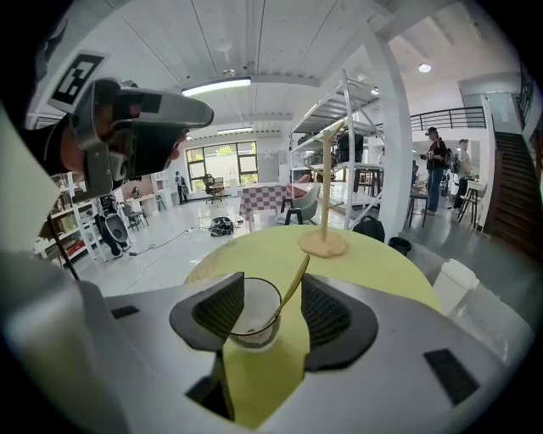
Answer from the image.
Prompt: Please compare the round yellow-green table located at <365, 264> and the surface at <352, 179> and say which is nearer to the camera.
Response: the round yellow-green table located at <365, 264>

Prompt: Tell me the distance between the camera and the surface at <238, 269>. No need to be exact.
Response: 0.3 metres

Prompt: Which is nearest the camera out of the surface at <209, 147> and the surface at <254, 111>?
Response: the surface at <254, 111>

